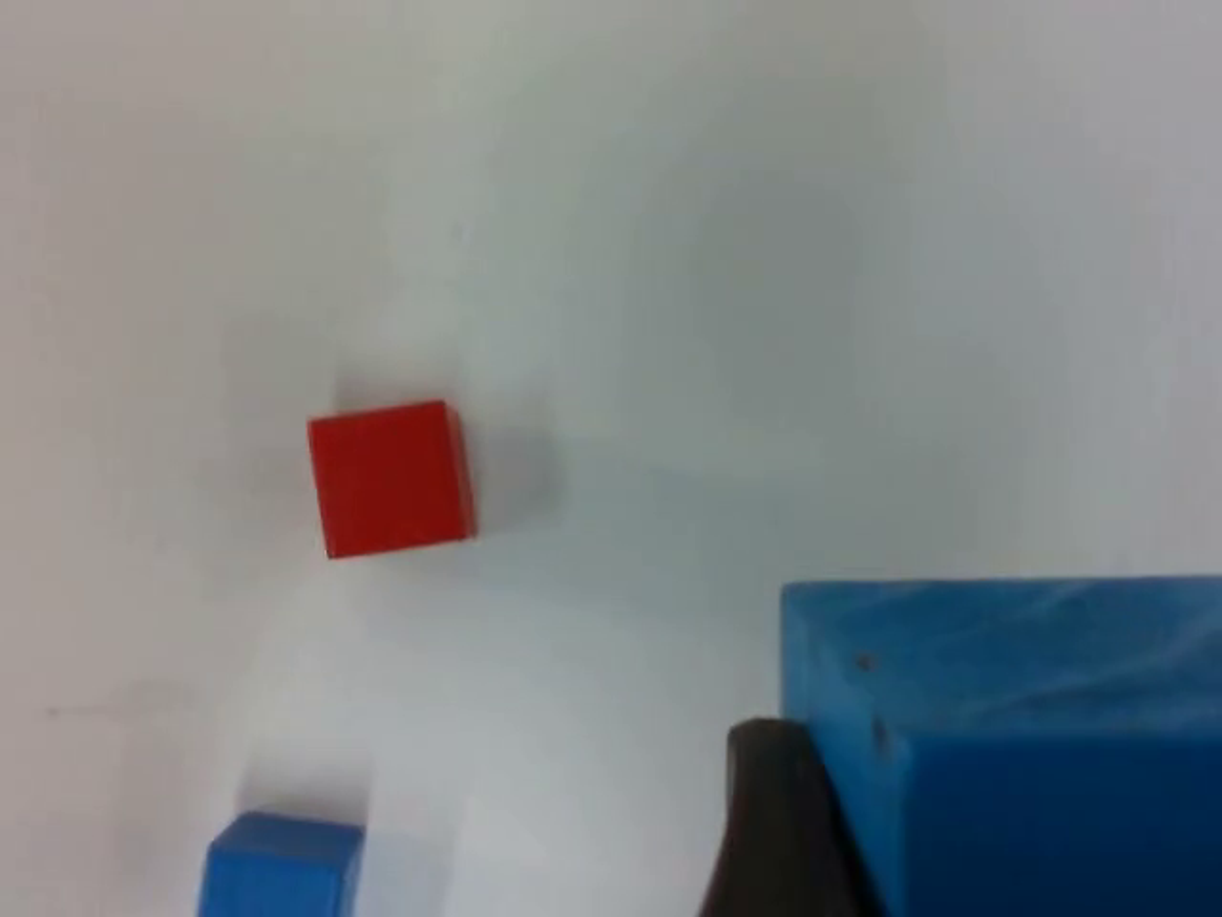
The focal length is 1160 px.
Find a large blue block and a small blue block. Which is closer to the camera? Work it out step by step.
Large blue block: at (1030, 725), depth ≈ 8.5 cm
Small blue block: at (283, 864), depth ≈ 23.6 cm
Depths: 8.5 < 23.6
Closer to the camera: large blue block
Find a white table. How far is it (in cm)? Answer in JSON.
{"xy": [764, 230], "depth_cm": 27.2}
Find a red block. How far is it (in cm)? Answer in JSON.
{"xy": [392, 478], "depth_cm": 23.8}
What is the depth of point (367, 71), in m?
0.269
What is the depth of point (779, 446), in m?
0.270
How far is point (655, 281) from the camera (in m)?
0.271
